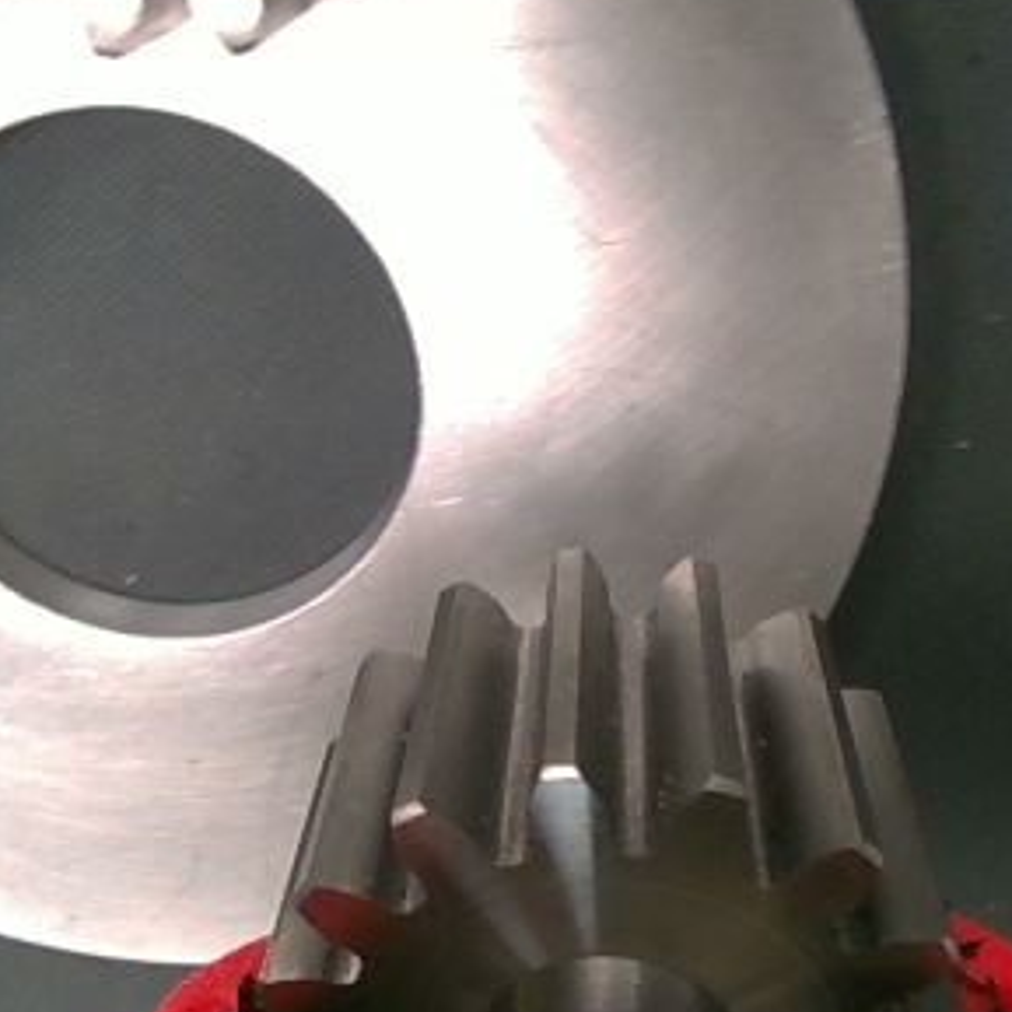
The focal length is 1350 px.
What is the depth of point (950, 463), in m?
0.132
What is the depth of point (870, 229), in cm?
11.5
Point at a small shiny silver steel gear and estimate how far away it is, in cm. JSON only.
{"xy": [551, 775], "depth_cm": 7.3}
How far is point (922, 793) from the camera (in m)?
0.150
